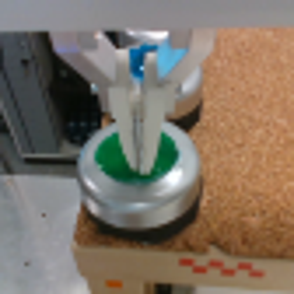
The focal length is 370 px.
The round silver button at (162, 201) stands 0.037 m high.
